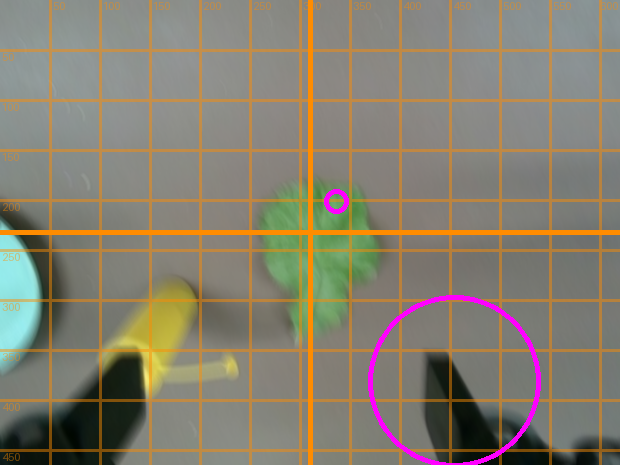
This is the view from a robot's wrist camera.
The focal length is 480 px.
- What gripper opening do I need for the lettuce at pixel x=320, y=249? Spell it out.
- Eleven centimetres.
